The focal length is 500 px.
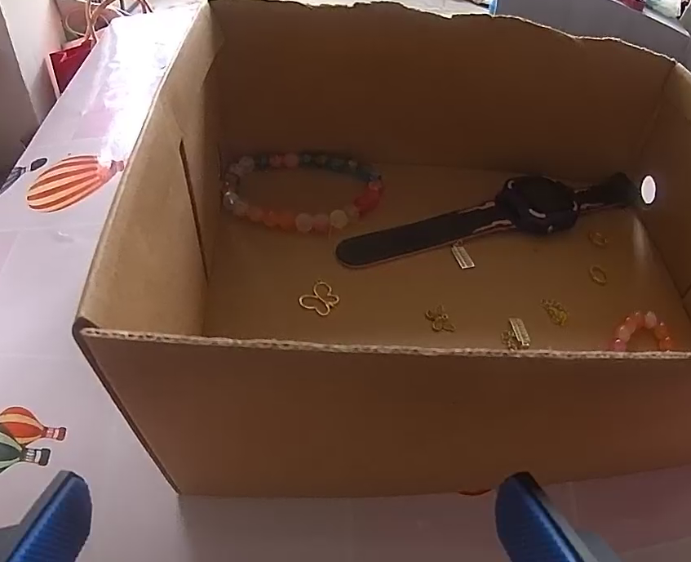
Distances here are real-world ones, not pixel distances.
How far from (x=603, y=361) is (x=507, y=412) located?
3.0cm

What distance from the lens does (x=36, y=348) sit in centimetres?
20.8

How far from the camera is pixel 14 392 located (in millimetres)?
191

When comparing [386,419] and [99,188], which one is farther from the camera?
[99,188]

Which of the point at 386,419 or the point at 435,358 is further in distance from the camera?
the point at 386,419

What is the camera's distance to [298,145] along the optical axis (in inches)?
11.29

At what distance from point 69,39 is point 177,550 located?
130.2 cm

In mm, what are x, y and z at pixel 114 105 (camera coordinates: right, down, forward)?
(-179, -146, 355)

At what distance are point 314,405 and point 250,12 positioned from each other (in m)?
0.205

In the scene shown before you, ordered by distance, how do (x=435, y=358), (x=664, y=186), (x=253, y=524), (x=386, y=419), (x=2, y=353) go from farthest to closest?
(x=664, y=186)
(x=2, y=353)
(x=253, y=524)
(x=386, y=419)
(x=435, y=358)

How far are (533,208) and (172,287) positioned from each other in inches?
7.91

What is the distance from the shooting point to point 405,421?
11.9cm

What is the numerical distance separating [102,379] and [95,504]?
0.104 meters

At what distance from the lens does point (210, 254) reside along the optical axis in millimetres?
234

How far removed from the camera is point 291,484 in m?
0.160

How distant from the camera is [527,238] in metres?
0.275

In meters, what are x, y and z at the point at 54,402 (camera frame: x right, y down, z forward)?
(-0.129, 0.052, 0.191)

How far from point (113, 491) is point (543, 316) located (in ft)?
0.708

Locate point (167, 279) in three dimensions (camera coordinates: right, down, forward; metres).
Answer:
(-0.056, -0.001, 0.151)

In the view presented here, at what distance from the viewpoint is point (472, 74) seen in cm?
25.7

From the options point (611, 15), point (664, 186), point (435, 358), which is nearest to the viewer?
point (435, 358)

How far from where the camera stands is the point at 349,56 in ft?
0.811

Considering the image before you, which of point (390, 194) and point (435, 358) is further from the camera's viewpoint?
point (390, 194)
